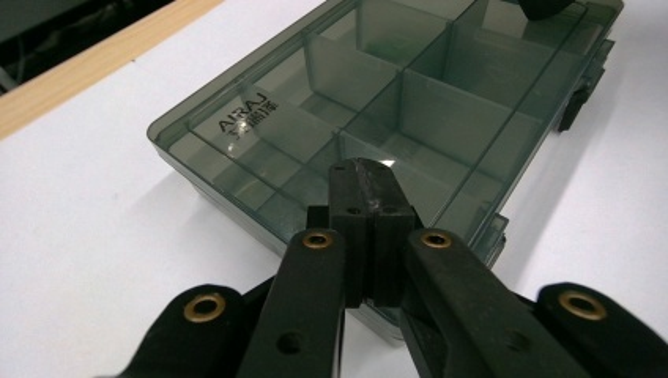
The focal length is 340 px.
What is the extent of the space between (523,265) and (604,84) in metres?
0.137

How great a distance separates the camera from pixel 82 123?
0.226m

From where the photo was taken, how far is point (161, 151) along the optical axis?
0.483 ft

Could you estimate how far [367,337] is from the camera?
133 mm

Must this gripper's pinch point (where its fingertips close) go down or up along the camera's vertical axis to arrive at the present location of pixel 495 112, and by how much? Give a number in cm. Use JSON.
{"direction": "up", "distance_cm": 4.0}

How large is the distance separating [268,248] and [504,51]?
0.501ft

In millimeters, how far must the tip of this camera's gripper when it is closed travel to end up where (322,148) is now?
36

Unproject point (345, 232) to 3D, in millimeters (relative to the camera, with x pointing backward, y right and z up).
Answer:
(-82, 3, -10)

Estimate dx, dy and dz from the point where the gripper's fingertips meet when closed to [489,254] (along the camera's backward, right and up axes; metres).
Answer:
(-0.001, 0.043, -0.014)

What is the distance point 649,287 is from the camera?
0.439ft

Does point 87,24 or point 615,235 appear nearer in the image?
point 615,235

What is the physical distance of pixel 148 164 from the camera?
0.198 metres

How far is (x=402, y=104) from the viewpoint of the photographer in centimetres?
17.4

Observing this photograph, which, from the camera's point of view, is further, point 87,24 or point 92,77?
point 87,24

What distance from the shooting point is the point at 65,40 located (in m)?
1.575

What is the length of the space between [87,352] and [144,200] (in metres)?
0.075

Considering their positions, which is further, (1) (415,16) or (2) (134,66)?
(2) (134,66)

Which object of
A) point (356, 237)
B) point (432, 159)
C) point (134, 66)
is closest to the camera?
point (356, 237)

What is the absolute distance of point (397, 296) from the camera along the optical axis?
0.085 m

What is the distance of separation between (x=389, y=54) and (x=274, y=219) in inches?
5.97

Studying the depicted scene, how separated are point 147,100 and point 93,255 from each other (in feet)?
0.381

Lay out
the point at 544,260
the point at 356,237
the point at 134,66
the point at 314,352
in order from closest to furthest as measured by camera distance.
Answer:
the point at 314,352 < the point at 356,237 < the point at 544,260 < the point at 134,66

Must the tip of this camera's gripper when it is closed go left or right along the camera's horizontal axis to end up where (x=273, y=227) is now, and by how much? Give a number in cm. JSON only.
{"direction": "left", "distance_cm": 3.1}

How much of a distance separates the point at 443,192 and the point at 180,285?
120 mm

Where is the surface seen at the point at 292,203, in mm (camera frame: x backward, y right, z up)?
(-130, -16, -6)

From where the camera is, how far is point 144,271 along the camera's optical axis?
6.25 inches

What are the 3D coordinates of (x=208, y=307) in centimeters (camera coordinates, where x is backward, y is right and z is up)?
(-6.2, -2.3, -2.2)
